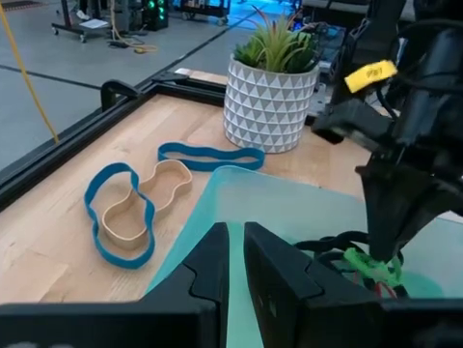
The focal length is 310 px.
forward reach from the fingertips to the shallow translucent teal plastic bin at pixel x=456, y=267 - 15.0 centimeters.
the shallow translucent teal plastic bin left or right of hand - Right.
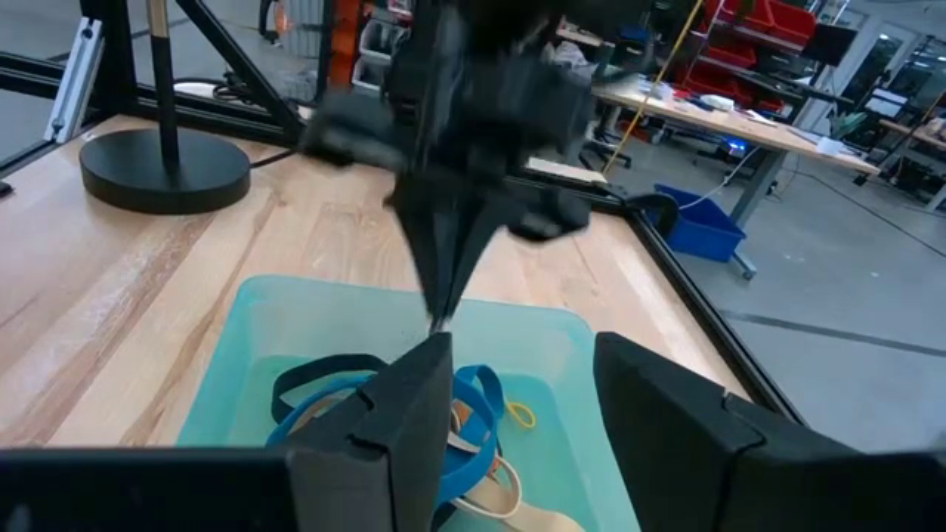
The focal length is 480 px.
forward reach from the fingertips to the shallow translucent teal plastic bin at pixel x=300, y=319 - 21.3 centimeters.
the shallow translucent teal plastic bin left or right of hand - Left.
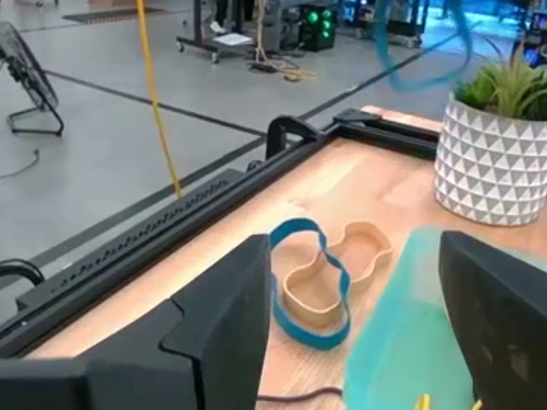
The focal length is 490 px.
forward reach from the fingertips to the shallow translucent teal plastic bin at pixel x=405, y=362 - 18.5 centimeters.
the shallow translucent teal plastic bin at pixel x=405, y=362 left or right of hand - Right.
